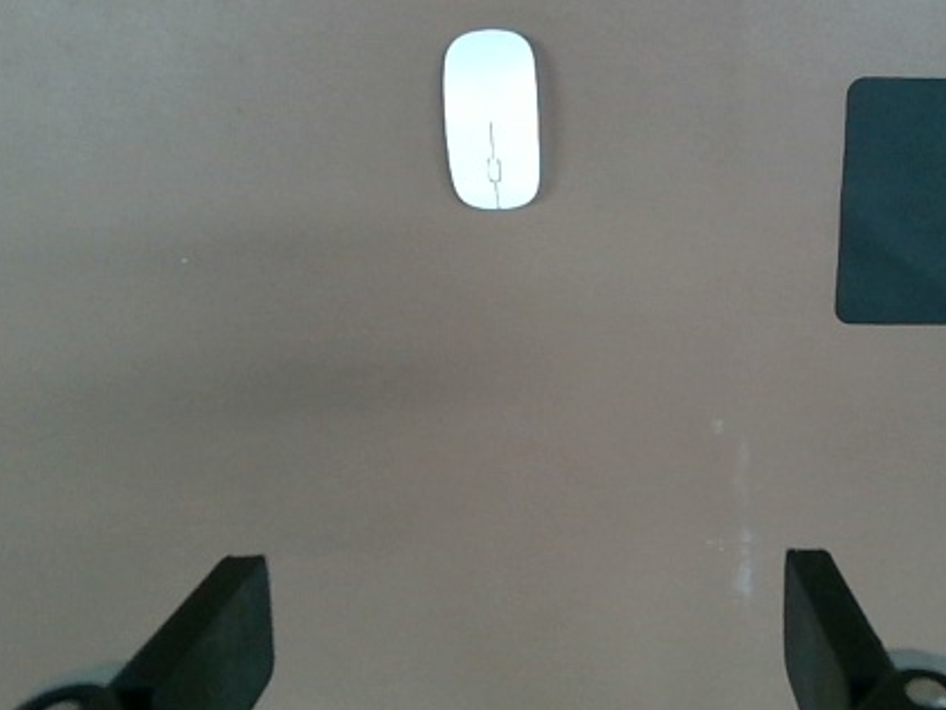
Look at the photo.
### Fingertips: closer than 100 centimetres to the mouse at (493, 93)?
Yep.

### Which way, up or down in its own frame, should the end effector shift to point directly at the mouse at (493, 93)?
Up.

